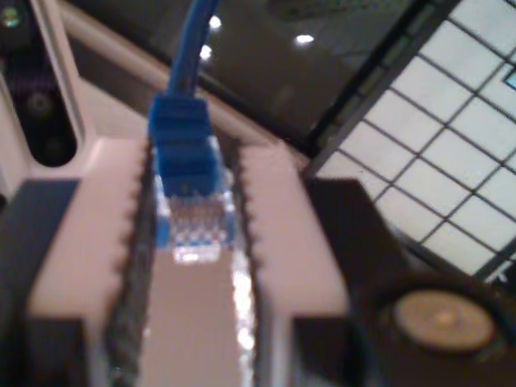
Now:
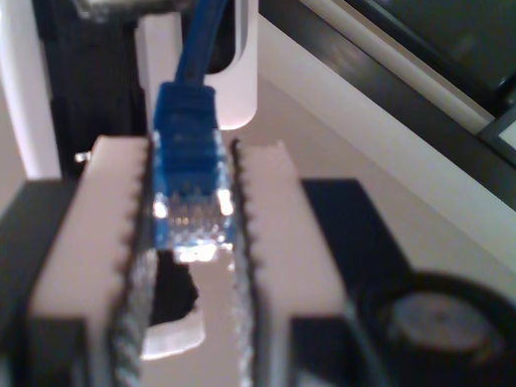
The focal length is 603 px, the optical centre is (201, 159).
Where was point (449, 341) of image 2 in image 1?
on the gripper
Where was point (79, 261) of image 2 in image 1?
moved
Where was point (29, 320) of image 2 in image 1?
on the gripper
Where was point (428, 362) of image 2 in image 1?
on the gripper
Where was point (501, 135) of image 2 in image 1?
[322, 173]
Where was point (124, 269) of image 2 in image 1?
on the gripper
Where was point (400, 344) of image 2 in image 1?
on the gripper
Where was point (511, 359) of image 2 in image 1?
on the gripper
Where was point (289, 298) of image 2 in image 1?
on the gripper
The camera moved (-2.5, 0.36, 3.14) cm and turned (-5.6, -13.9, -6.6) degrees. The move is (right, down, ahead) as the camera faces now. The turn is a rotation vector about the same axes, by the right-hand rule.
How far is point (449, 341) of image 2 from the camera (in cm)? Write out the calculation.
Same point in image 1: it moves with the camera, so can't triangulate
Depth ≈ 7.0 cm
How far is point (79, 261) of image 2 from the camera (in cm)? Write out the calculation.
Same point in image 1: it moved, so can't triangulate
Depth ≈ 8.3 cm
